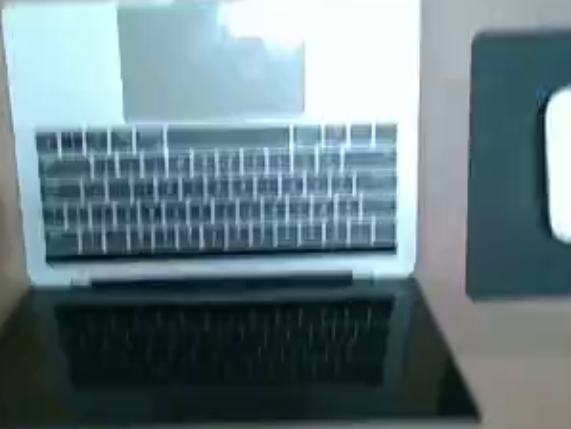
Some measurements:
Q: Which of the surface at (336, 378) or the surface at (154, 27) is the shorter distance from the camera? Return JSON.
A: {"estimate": "surface at (336, 378)"}
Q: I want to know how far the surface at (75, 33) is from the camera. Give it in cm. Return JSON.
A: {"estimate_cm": 55.4}
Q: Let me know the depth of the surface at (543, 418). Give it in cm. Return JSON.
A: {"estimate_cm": 61.4}
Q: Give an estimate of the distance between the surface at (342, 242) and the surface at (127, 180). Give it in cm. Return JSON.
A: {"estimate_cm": 17.2}
